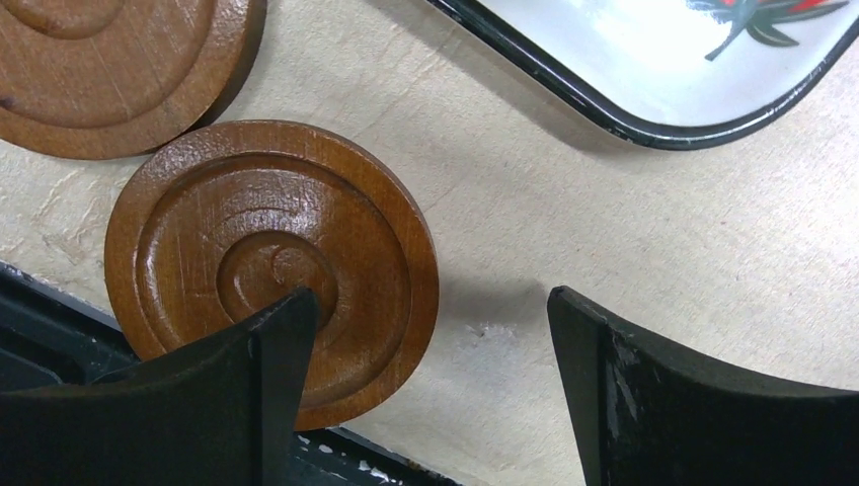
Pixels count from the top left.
1. Which half of the photo should I crop off to keep the part of the strawberry-print tray at pixel <681, 71>, left or right?
A. left B. right
A
2. If each half of the frame held a separate inventory, which half's inventory, left or right, would contain the strawberry-print tray at pixel <681, 71>?
A. left B. right
B
